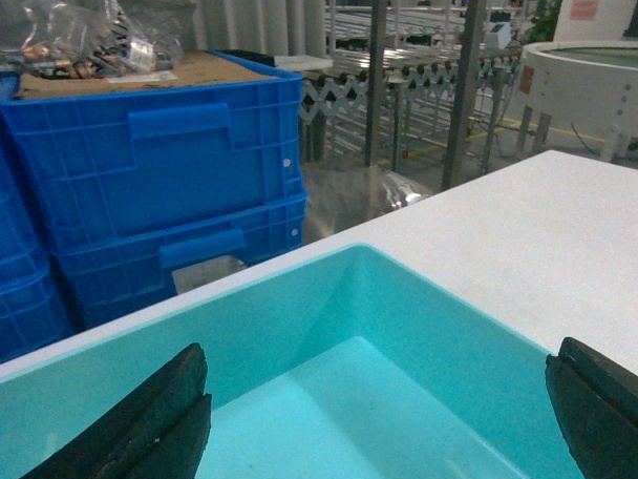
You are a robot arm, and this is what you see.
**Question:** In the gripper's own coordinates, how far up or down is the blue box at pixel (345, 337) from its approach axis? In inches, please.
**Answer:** down: 7.7 inches

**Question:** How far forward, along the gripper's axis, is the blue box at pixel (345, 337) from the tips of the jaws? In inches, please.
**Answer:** 8.8 inches

